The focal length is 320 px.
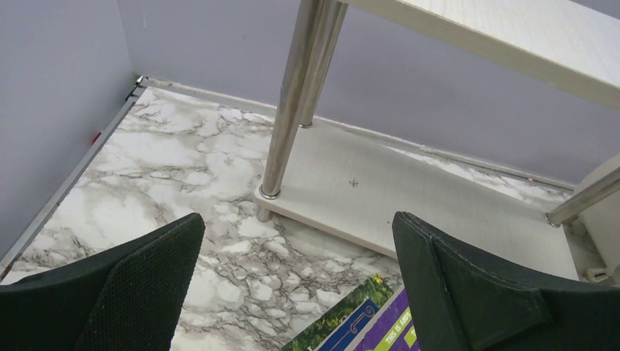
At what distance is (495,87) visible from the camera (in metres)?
0.582

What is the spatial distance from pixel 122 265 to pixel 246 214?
399 mm

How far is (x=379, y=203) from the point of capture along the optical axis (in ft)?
1.554

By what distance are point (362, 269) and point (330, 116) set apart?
1.088ft

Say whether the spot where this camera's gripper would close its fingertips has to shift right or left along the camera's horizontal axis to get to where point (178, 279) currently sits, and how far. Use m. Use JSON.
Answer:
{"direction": "left", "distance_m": 0.044}

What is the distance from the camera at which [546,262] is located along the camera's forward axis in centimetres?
48.1

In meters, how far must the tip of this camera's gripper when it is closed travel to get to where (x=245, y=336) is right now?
0.295

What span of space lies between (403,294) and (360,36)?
42.2 centimetres

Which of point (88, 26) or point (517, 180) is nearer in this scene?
point (88, 26)

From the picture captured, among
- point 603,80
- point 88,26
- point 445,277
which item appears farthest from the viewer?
point 88,26

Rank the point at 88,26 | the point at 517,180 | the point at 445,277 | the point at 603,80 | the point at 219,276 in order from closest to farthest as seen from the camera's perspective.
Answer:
1. the point at 445,277
2. the point at 603,80
3. the point at 219,276
4. the point at 88,26
5. the point at 517,180

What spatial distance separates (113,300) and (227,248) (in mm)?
372

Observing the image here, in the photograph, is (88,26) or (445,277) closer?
(445,277)

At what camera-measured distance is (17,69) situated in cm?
36.5

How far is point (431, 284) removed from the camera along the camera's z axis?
0.106 metres

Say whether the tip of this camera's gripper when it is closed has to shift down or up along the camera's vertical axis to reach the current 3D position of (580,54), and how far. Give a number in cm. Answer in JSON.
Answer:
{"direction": "up", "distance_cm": 11.8}

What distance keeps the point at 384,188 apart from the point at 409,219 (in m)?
0.371

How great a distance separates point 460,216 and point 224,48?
0.501 meters

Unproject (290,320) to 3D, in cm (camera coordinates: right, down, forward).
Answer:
(-2.8, 18.0, 40.4)

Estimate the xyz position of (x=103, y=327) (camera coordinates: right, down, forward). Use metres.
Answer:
(-0.052, 0.037, 0.078)

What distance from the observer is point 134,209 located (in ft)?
1.454

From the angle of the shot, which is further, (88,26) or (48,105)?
(88,26)

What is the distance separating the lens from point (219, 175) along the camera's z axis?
0.513 meters

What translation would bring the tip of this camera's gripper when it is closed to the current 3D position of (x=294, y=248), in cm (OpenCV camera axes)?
(-2.0, 8.3, 31.6)

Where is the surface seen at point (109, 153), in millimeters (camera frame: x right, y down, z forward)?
(-315, -40, 487)

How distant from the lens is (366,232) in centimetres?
43.8

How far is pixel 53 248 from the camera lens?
0.387m
